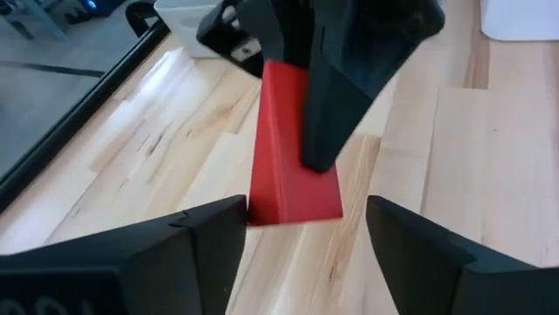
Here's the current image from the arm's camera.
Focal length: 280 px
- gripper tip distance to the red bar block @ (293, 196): 1.9 cm
